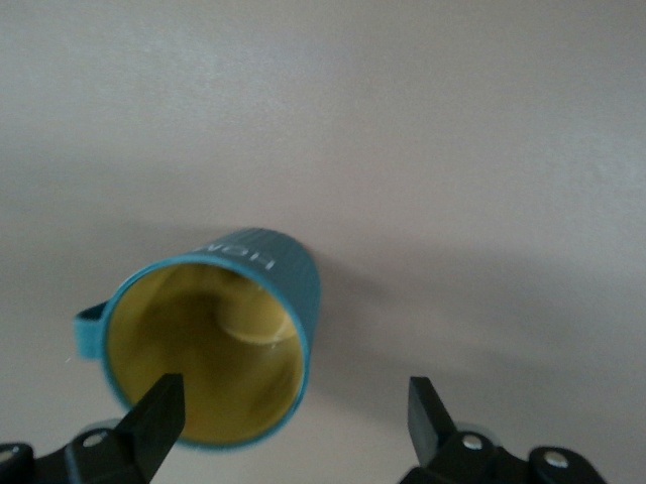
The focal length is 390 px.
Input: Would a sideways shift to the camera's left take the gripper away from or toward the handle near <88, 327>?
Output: toward
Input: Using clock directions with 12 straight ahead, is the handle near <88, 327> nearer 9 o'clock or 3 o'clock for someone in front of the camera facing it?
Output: 3 o'clock
